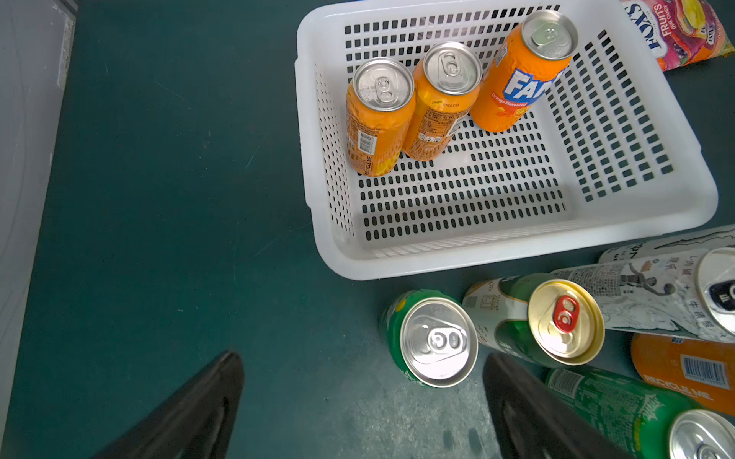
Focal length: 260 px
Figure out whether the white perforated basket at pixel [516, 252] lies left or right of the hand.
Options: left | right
right
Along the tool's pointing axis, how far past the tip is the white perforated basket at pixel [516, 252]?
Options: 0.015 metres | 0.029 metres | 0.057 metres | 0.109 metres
0.109 metres
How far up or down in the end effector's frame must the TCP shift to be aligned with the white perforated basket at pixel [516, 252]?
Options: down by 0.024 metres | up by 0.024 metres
down by 0.024 metres
